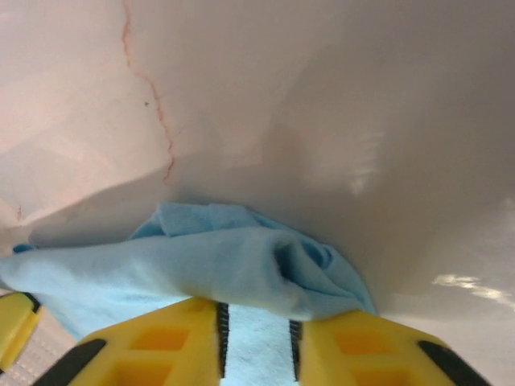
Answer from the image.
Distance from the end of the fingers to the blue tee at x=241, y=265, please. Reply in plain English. The gap between the jaw tips and the blue tee at x=241, y=265 is about 0.025 m.
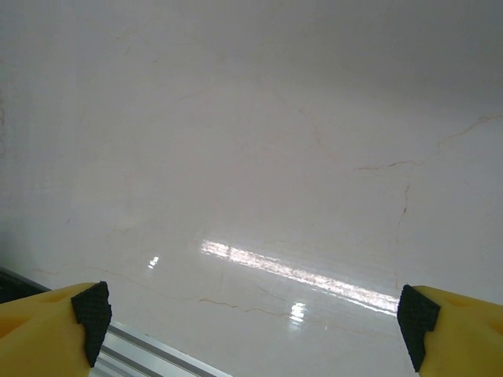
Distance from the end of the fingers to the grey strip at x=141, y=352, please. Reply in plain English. The gap between the jaw tips and the grey strip at x=141, y=352 is about 0.307 m.
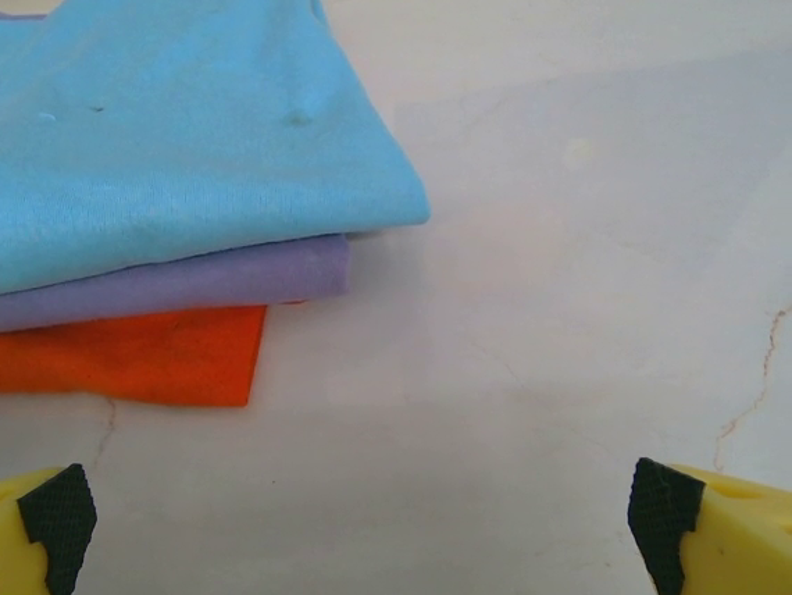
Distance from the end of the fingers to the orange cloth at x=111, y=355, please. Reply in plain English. The gap between the jaw tips and the orange cloth at x=111, y=355 is about 0.113 m.
